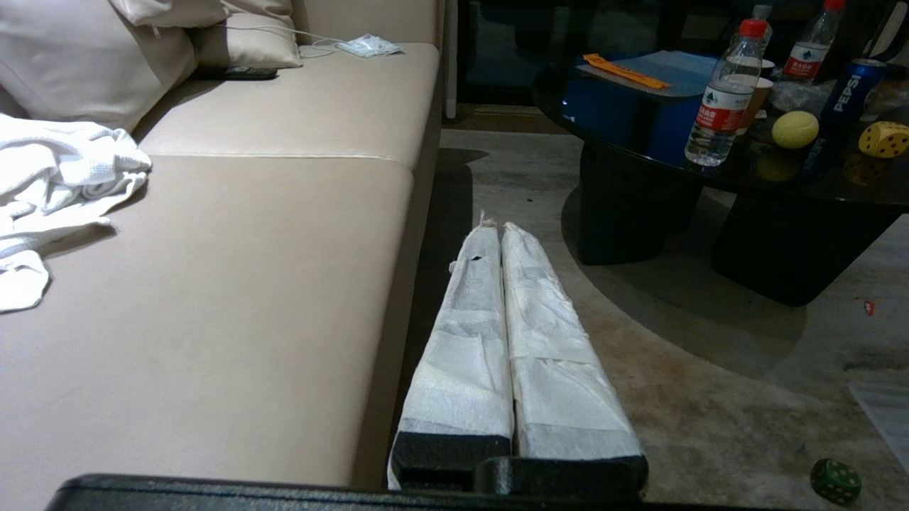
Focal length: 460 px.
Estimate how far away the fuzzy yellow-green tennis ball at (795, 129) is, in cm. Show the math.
Actual size ≈ 6.4 cm
Opposite edges: (795, 111), (795, 148)
Apparent size = 148 − 111 = 37 px
Depth = focal length × actual size / apparent size = 460 × 6.4 / 37 = 79.6 cm
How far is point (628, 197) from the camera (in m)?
1.08
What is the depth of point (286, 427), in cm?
35.5
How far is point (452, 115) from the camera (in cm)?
208.4
